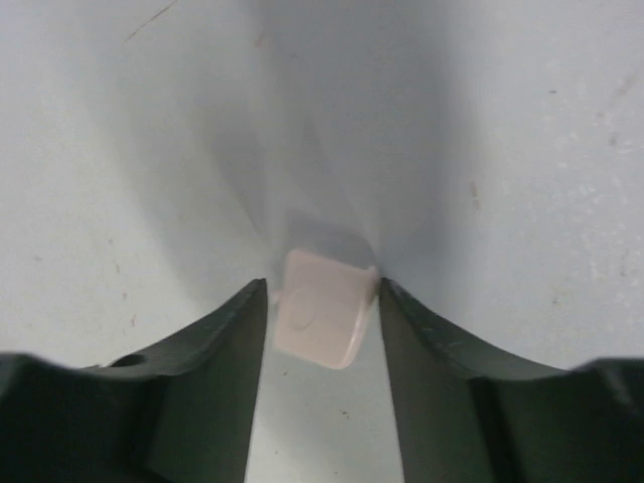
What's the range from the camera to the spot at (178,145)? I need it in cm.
Estimated at 15.6 cm.
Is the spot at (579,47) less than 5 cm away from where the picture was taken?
no
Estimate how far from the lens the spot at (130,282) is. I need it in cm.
The spot at (130,282) sits about 19.4 cm away.
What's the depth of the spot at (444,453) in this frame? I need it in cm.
About 7.1 cm.
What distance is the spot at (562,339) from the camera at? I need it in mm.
Its depth is about 132 mm.
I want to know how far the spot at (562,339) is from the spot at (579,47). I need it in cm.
Just about 9.0 cm.
